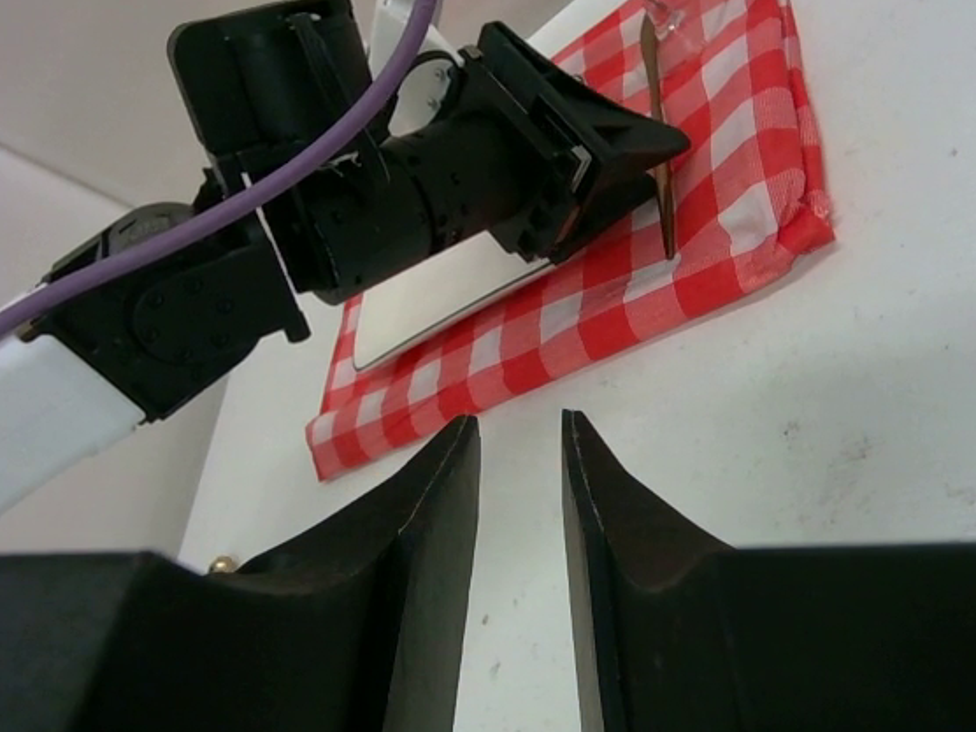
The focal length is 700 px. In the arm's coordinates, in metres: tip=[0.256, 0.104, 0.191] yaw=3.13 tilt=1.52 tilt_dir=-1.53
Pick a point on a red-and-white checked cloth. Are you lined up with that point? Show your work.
Red-and-white checked cloth: pixel (753, 204)
Spot straight below the gripper: (873, 586)
Error right in the picture ≈ 0.007 m (as if seen from straight overhead; perspective puts the point's pixel left of the landing spot)
Error up in the picture ≈ 0.166 m
Picture right, in the arm's axes = (cos(yaw), sin(yaw)) = (cos(3.13), sin(3.13)) = (-1.000, 0.012)
Picture up, in the arm's axes = (-sin(yaw), cos(yaw)) = (-0.012, -1.000)
Move = error right × picture right + error up × picture up = 0.007 × (-1.000, 0.012) + 0.166 × (-0.012, -1.000) = (-0.009, -0.166) m
Target = tip + move = (0.256, 0.104) + (-0.009, -0.166) = (0.247, -0.062) m
Distance to move = √((-0.009)² + (-0.166)²) = 0.166 m
Lined up (within 0.02 m)? 0.166 ≥ 0.02, so no
